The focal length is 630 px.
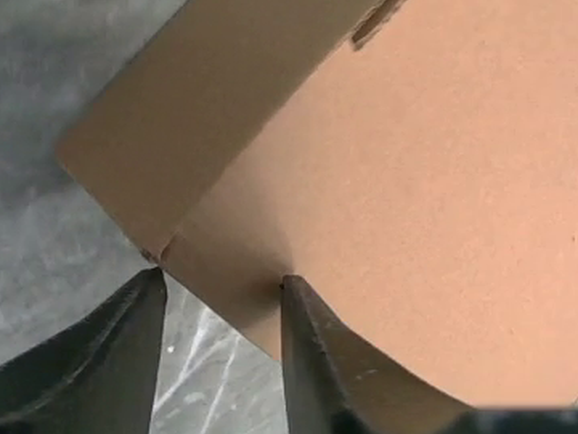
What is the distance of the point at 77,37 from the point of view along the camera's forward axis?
15.8cm

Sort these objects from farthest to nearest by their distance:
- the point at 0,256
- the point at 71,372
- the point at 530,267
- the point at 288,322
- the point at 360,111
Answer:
the point at 530,267 > the point at 0,256 > the point at 360,111 > the point at 288,322 > the point at 71,372

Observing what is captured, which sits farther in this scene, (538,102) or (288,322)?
(538,102)

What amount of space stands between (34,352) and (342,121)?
8.4cm

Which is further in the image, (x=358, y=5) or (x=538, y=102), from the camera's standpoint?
(x=538, y=102)

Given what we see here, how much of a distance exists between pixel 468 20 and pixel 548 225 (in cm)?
9.0

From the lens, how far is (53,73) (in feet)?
0.52

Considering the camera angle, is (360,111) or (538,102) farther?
(538,102)

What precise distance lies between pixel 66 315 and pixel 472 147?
0.13m

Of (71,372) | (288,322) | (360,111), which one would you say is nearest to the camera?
(71,372)

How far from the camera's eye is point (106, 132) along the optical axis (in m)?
0.16

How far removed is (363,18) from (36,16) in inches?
3.13

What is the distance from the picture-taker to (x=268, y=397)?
10.65 inches

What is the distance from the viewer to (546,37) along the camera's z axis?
0.17 meters

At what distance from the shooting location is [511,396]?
9.82 inches

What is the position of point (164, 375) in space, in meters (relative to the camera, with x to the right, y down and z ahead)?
(-0.045, 0.058, 0.227)

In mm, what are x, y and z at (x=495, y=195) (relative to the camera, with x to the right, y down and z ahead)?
(60, -6, 189)

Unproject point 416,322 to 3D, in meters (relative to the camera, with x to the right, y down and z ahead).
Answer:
(0.038, 0.031, 0.192)

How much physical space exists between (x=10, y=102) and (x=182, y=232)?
6.3 cm

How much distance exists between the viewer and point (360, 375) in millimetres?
87

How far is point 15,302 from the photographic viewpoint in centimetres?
17.8

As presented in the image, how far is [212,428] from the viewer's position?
0.26 metres

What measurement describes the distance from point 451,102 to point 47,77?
104 millimetres
